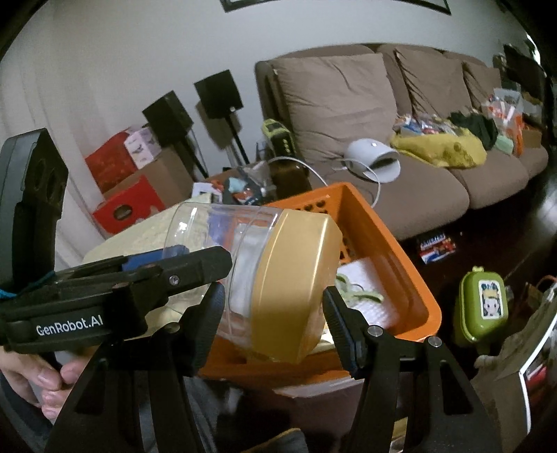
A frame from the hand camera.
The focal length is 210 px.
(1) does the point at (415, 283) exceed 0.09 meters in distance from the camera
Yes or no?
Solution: yes
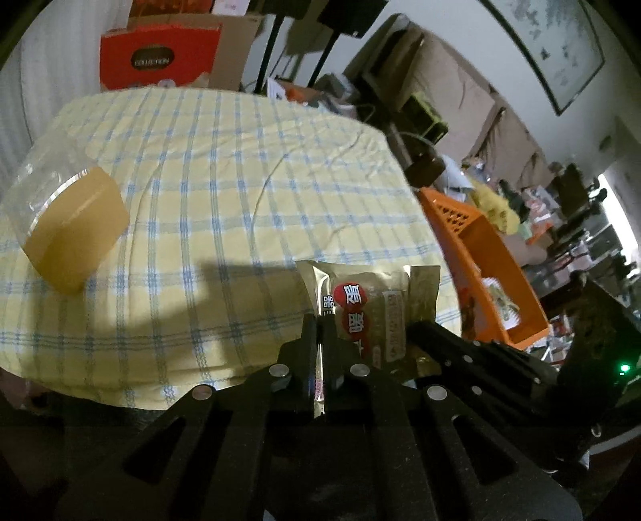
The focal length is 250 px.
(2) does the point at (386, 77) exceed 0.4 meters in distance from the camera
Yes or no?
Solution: yes
